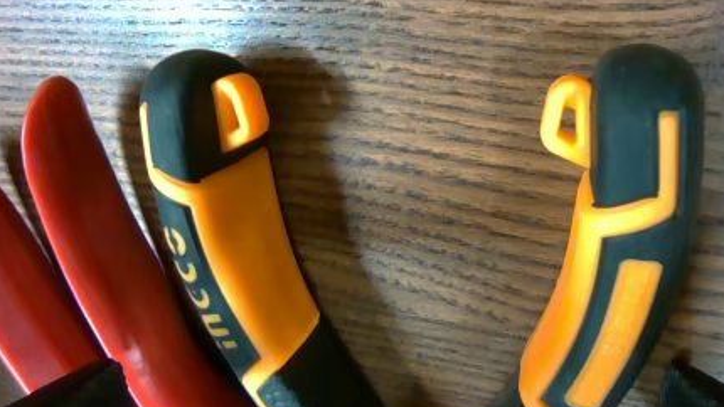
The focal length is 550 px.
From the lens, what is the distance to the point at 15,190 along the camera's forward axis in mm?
130

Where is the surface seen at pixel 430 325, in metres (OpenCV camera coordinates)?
(0.013, 0.024, 0.106)

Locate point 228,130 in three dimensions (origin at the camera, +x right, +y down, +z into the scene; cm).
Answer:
(-2.0, -1.1, 8.3)

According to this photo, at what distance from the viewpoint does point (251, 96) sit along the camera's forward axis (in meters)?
0.082

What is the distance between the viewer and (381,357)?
4.43 inches

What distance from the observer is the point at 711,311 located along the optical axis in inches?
3.40

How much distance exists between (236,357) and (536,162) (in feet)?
0.193

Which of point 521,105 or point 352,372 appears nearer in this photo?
point 521,105

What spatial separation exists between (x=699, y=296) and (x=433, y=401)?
55mm

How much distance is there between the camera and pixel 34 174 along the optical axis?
0.097 metres

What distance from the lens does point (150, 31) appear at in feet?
0.331

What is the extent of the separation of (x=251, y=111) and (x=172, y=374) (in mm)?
62

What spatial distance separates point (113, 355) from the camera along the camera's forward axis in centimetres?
11.1

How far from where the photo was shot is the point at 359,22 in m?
0.087

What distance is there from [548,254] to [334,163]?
4.1cm

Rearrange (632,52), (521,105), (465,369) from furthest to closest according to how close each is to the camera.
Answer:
(465,369) → (521,105) → (632,52)

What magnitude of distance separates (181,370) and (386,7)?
8.3 cm

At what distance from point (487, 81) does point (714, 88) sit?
1.27 inches

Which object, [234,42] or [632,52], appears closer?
[632,52]

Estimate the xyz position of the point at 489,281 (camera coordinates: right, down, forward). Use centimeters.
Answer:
(2.3, 1.4, 9.8)

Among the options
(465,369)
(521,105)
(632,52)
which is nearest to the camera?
(632,52)

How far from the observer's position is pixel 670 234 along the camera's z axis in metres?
0.064
